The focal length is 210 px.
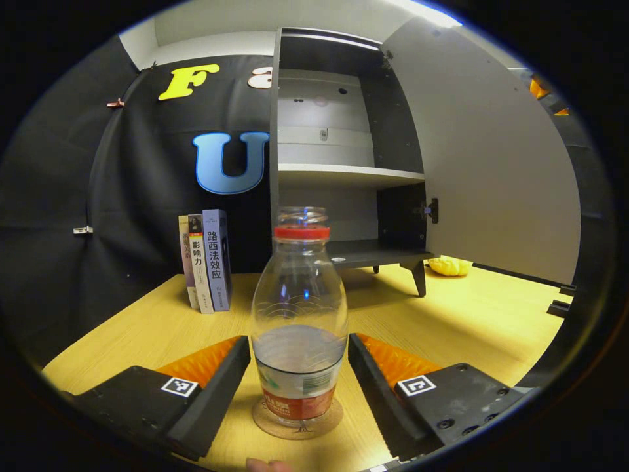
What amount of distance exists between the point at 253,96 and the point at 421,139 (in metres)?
0.785

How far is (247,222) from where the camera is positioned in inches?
30.11

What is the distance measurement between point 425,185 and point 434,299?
1.094 feet

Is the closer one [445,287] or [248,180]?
[445,287]

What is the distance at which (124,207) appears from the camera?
0.586 metres

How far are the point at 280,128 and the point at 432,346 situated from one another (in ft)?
2.536

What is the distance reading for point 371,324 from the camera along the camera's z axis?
383 millimetres

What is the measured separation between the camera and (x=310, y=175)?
1.354 ft

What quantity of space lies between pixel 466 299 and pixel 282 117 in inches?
33.90

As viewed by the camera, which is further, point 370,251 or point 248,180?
point 248,180

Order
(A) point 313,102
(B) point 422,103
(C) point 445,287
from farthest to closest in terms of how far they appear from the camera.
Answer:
(A) point 313,102 → (C) point 445,287 → (B) point 422,103

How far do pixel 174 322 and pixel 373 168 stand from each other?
565 mm

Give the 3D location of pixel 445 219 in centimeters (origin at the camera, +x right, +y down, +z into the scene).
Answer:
(29.1, -4.1, 40.0)

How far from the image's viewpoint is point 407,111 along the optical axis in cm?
44.9

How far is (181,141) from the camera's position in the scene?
0.651m

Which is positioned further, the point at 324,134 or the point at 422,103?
the point at 324,134

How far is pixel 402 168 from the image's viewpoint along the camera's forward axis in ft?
1.777

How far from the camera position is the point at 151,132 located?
1.942 feet

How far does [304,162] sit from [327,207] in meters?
0.183

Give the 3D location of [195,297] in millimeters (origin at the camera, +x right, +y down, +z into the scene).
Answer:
(-281, 167, 423)

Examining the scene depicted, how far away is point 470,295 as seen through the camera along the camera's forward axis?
46.3 centimetres

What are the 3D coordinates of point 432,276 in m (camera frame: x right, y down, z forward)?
(0.424, 0.163, 0.654)

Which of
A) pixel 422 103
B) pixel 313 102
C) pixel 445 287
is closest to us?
pixel 422 103
